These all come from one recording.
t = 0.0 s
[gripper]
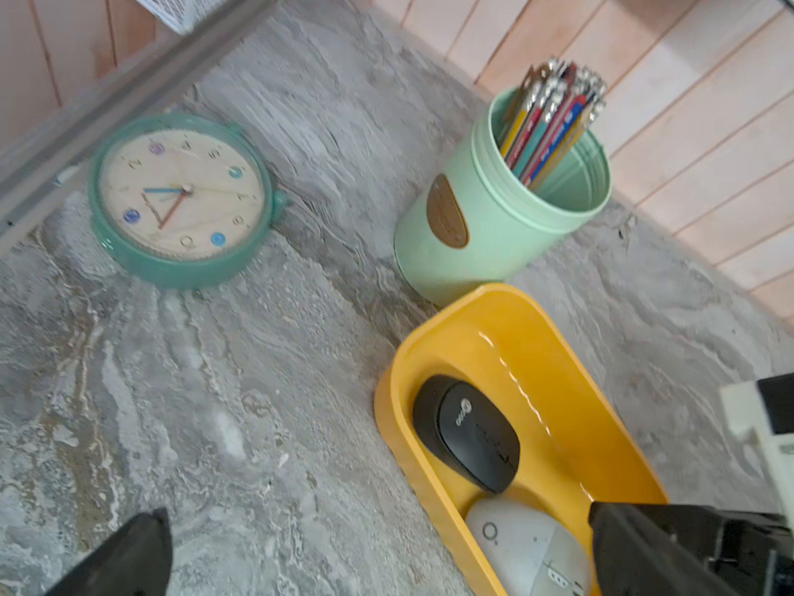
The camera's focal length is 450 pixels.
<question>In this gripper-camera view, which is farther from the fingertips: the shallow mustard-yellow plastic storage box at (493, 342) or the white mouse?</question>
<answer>shallow mustard-yellow plastic storage box</answer>
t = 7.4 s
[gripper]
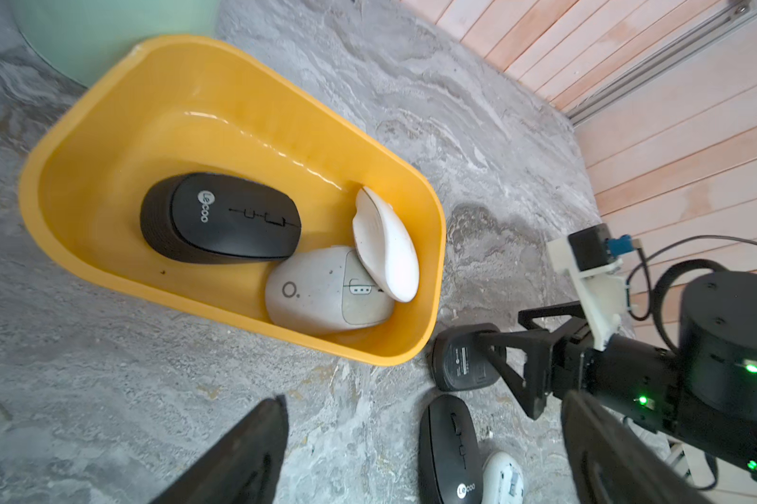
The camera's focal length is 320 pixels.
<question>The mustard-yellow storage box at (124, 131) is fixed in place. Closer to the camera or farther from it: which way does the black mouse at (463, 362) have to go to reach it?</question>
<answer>closer</answer>
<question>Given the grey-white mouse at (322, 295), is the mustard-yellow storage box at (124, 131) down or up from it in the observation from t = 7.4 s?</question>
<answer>up</answer>
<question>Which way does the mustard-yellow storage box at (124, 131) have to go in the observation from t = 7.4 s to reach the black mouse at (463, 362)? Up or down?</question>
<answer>down</answer>
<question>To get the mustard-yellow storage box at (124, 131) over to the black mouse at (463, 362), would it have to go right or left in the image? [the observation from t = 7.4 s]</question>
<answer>right</answer>
